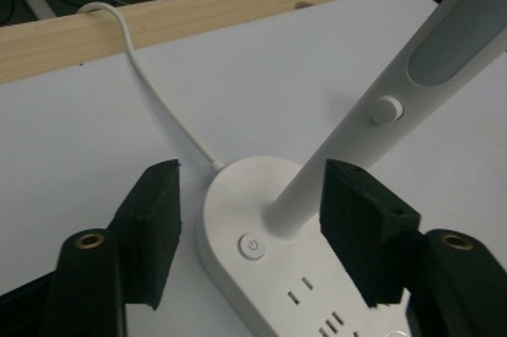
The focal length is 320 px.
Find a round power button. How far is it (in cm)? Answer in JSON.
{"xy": [251, 246], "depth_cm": 18.3}
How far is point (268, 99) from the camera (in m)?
0.30
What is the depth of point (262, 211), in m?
0.20
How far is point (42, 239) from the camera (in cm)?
18.9
